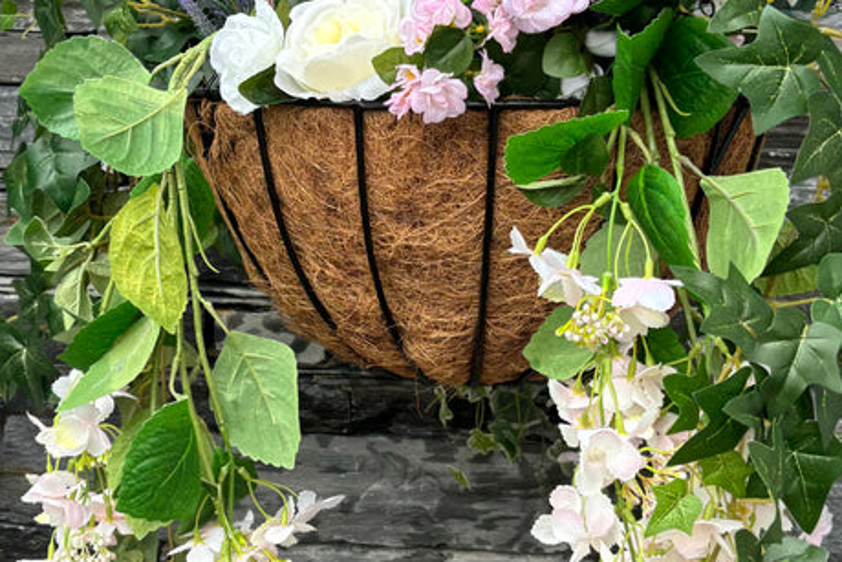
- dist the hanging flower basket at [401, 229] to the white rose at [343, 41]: 12.2cm
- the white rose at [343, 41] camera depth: 101.9cm
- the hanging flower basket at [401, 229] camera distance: 107.1cm
